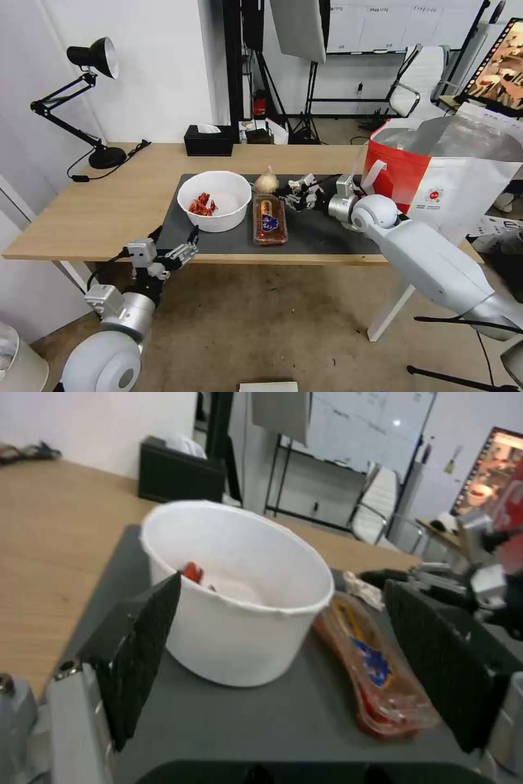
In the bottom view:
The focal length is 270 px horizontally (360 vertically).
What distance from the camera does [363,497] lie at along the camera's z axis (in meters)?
2.477

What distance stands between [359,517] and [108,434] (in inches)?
86.89

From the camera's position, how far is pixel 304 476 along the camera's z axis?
10.028 ft

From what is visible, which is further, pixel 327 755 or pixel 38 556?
pixel 38 556

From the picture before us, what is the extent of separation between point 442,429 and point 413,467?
0.433m

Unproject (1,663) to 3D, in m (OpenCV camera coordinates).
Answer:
(-0.233, 0.050, 0.234)

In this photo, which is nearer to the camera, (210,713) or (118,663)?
(118,663)

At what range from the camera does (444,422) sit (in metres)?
3.004

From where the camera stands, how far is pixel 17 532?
38.3 cm

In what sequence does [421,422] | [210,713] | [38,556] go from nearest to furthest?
[210,713] < [38,556] < [421,422]

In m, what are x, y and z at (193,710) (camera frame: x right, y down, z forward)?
(-0.065, 0.088, 0.256)

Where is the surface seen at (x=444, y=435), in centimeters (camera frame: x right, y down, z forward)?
(215.0, -135.1, 306.4)

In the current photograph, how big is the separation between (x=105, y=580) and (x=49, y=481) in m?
0.330

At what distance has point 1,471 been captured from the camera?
0.510m

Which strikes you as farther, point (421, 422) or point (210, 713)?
point (421, 422)

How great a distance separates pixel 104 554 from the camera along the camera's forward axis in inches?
16.02

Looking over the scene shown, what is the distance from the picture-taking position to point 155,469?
604mm

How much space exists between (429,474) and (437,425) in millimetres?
412

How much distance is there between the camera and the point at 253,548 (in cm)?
43.1

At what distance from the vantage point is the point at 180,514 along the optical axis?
0.372 m

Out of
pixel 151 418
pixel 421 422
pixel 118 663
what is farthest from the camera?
pixel 421 422

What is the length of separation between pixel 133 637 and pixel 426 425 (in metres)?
3.752
